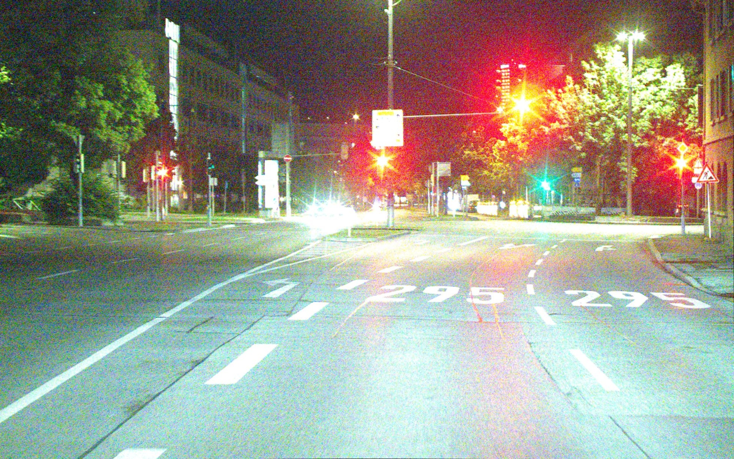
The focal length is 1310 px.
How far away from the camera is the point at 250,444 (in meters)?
8.30

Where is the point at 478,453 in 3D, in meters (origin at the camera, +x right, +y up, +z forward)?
(0.71, -1.41, 8.10)

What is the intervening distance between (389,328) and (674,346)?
3.43 m

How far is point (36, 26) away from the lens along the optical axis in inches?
2624

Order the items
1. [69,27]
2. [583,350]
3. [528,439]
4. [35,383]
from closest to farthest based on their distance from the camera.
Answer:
[528,439] → [35,383] → [583,350] → [69,27]

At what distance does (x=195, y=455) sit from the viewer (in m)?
7.95

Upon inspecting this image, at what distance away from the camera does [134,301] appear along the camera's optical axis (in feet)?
61.8

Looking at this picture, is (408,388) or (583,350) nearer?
(408,388)

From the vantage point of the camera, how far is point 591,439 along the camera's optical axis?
8740 mm

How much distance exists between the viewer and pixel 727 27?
49864 millimetres

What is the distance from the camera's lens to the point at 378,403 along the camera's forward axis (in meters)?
10.0

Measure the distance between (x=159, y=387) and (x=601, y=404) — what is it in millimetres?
3597

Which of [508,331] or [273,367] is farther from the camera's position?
[508,331]

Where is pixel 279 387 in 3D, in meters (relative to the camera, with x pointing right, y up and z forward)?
(-0.70, -1.33, 10.83)

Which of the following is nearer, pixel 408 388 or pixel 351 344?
pixel 408 388

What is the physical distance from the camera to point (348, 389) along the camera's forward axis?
10760 millimetres

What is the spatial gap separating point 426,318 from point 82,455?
395 inches

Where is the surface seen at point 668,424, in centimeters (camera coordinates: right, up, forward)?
(214, -140, 926)

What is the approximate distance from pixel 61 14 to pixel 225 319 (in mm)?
49546

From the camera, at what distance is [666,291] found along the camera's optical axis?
24506 millimetres

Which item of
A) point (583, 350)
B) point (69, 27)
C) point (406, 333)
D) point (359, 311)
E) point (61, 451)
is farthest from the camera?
point (69, 27)

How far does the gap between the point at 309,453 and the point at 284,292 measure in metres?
13.3

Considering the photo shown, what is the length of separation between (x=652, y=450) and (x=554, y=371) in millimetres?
3862
